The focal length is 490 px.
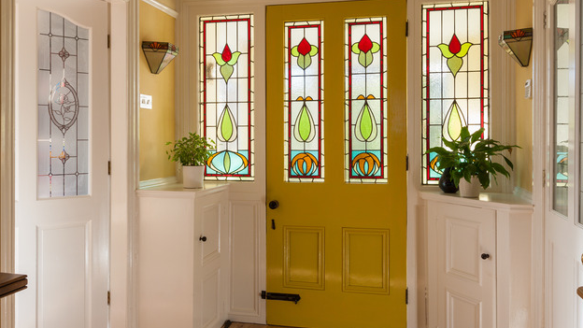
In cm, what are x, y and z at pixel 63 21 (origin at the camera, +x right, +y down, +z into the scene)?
(-136, -85, 294)

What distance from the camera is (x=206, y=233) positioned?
3.26 m

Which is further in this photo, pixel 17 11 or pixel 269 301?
pixel 269 301

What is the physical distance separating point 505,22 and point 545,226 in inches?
56.0

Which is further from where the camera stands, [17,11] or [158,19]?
[158,19]

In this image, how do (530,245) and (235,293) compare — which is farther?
(235,293)

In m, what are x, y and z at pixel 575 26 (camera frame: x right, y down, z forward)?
(1.18, -0.57, 1.99)

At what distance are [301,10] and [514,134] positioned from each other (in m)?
1.70

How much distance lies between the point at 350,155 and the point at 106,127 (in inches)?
64.4

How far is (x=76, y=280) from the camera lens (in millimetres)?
2975

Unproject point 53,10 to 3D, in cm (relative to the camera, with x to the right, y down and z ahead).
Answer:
(-138, -89, 285)

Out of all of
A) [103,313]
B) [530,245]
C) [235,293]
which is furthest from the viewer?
[235,293]

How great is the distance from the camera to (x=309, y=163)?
3525mm

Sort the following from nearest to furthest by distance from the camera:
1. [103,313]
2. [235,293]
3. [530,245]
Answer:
[530,245], [103,313], [235,293]

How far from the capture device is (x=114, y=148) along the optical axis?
10.1 ft

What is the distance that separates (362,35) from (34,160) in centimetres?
225

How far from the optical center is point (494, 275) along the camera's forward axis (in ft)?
8.87

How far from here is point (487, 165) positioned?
2832 mm

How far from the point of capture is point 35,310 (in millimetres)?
2804

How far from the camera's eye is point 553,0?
7.69 ft

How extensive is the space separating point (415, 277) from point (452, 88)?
1319 millimetres

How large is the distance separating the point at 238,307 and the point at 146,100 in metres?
1.66

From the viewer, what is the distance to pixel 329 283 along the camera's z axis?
350cm
